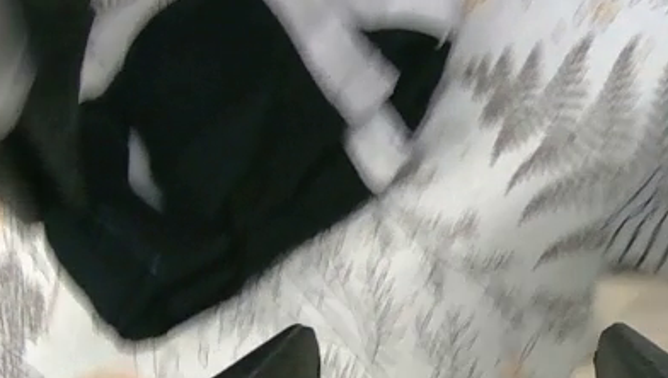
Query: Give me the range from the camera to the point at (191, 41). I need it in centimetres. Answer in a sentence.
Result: Measured from the camera, the point at (191, 41) is 29.4 centimetres away.
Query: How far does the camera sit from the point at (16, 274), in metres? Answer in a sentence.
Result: From where the picture was taken, the point at (16, 274) is about 0.306 metres away.
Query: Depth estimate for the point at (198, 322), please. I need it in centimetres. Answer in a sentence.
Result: Seen from the camera, the point at (198, 322) lies at a depth of 28.9 centimetres.
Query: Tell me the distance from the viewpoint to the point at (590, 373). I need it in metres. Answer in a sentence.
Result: The distance between the lens and the point at (590, 373) is 0.247 metres.
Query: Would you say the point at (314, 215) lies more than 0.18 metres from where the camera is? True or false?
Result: True.
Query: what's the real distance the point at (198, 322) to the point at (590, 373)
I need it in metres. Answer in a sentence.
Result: Taking depth into account, the point at (198, 322) and the point at (590, 373) are 0.147 metres apart.
